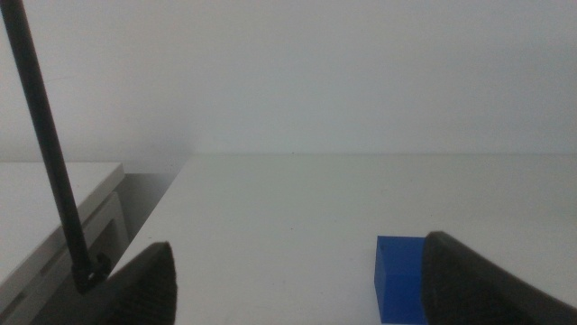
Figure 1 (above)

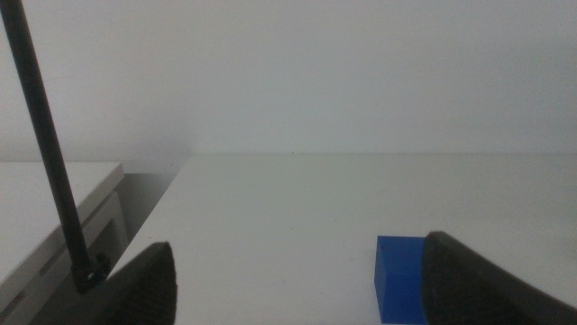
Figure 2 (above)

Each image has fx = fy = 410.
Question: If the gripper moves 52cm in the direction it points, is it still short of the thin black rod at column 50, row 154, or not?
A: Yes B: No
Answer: B

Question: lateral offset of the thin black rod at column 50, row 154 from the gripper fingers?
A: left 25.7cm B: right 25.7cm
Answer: A

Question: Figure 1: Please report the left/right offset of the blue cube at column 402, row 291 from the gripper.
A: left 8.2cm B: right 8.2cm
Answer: B

